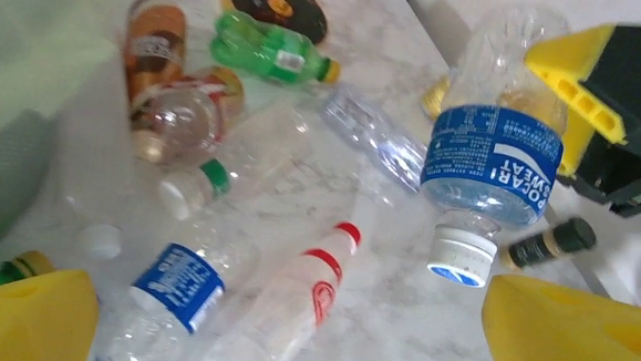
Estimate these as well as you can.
### I want a half-size crop that excludes the white cap seen at (462, 255). Which half do I discard, left or right? Return JSON.
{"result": "right"}

### Scanned at equal distance, which of the white cap seen at (462, 255) or the green bottle seen at (270, 51) would fill fewer pixels of a time-of-flight sensor's image? Return JSON.
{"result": "the white cap"}

### With x growing to the right, is centre_x minus the white cap seen at (462, 255)'s x less than zero? Return JSON.
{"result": "yes"}

